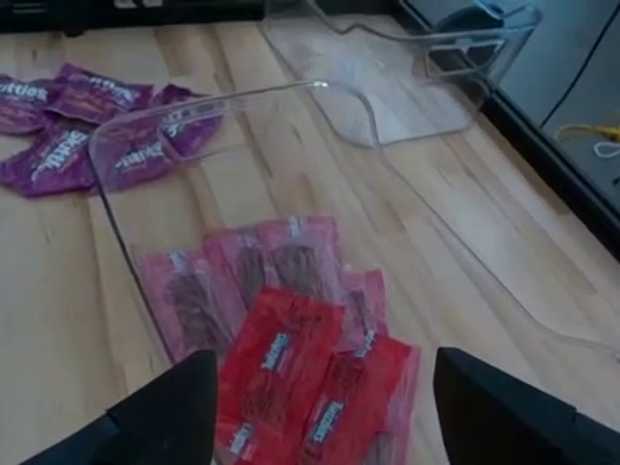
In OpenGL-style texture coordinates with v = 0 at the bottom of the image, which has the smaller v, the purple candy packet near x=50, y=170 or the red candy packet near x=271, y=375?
The red candy packet

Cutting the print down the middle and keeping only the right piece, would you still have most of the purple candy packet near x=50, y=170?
No

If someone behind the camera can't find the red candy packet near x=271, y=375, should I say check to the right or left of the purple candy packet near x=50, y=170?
Right

